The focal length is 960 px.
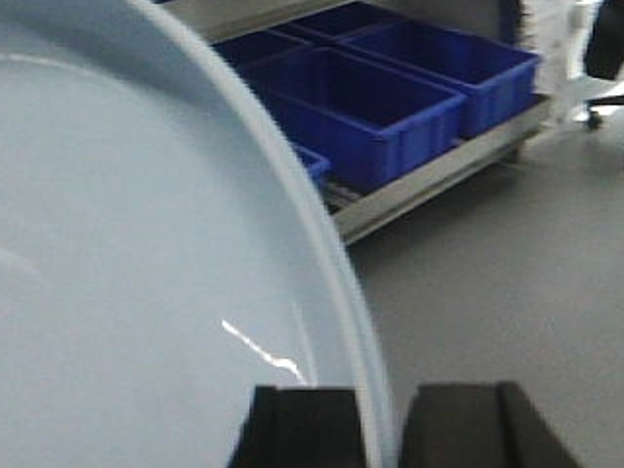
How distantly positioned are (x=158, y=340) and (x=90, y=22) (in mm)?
57

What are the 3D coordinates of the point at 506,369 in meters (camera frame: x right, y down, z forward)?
(0.398, 0.278, 1.970)

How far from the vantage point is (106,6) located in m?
0.156

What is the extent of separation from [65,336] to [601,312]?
6.805 feet

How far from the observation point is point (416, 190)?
235.8 centimetres

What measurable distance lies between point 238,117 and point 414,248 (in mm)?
2397

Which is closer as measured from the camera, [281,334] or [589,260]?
[281,334]

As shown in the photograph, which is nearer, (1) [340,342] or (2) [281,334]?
(1) [340,342]

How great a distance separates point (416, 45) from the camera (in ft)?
9.159

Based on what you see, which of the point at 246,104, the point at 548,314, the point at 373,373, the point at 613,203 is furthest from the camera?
the point at 613,203

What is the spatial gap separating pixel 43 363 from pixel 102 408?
15 mm

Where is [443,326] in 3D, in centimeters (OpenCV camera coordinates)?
(29.4, 20.7, 215.0)

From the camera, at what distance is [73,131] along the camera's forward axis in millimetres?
178

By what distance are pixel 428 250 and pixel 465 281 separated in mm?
221

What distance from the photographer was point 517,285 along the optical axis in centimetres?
228.6

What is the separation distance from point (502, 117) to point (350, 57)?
0.442 m

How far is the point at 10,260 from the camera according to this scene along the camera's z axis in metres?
0.190

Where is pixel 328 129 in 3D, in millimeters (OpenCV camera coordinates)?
(37, -234, 2150)

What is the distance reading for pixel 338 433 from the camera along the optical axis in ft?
0.343

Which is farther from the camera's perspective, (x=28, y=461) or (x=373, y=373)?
(x=28, y=461)

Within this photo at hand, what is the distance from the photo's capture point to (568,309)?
216.4 centimetres

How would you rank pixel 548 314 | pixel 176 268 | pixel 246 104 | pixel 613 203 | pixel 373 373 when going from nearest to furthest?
1. pixel 373 373
2. pixel 246 104
3. pixel 176 268
4. pixel 548 314
5. pixel 613 203

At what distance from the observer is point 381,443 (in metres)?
0.105
